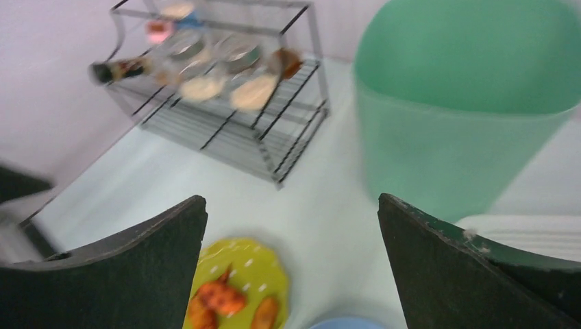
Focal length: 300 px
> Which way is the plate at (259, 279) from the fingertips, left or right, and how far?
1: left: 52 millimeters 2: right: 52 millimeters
1
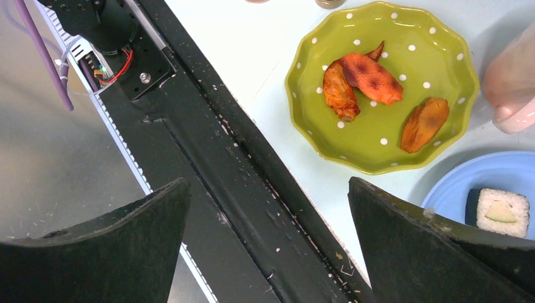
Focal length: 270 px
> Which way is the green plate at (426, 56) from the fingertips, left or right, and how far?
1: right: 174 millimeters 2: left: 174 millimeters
1
